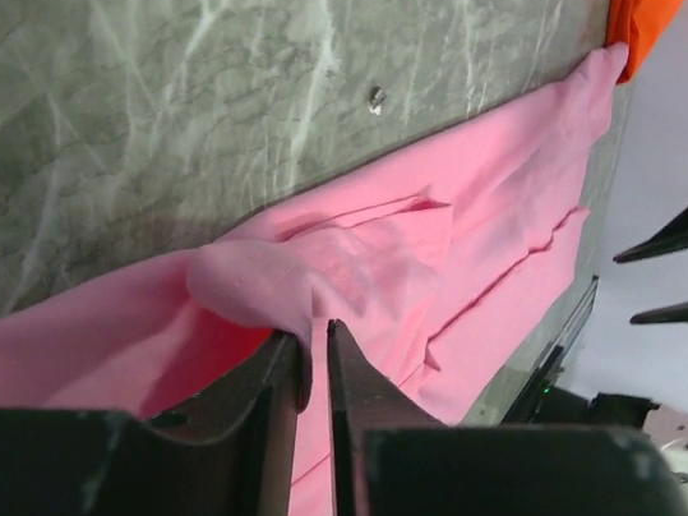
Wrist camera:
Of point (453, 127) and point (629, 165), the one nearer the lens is point (453, 127).
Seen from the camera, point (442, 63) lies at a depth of 26 cm.
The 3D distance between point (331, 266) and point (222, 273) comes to 6 cm.
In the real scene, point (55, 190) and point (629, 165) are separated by 80 cm, point to point.
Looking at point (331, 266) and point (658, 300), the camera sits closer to point (331, 266).
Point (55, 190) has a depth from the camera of 13 cm.
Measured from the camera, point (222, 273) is 16 cm away.
